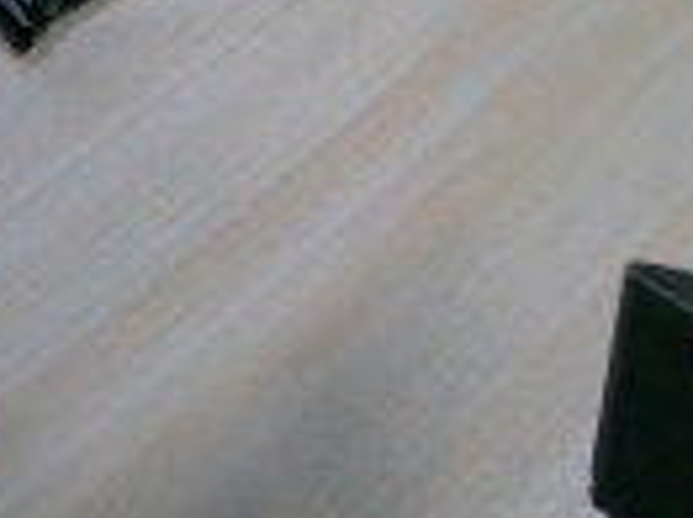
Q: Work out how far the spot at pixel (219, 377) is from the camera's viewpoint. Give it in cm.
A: 14.0
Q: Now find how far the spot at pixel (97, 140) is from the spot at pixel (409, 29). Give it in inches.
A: 2.0
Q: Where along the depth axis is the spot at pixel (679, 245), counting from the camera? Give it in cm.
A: 16.9
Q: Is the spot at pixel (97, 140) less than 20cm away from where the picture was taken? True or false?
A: True
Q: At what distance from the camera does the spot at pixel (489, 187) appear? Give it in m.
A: 0.163
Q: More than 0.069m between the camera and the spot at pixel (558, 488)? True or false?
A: True
